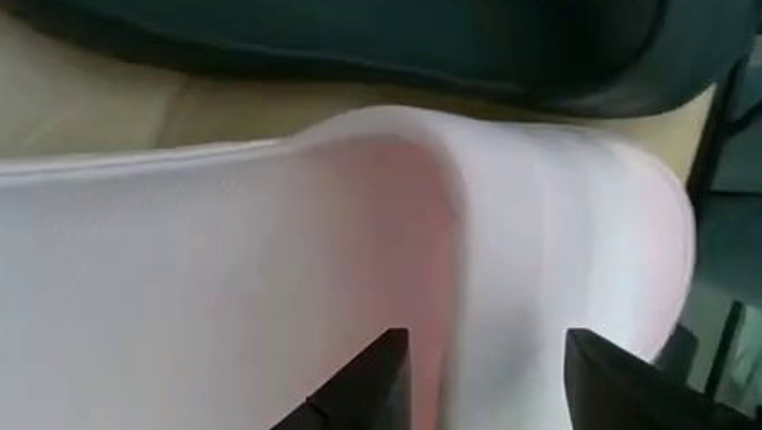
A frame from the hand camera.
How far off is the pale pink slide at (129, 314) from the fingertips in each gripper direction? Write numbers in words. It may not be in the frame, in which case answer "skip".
Seven centimetres to the left, zero centimetres up and one centimetre forward

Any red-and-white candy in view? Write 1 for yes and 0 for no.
0

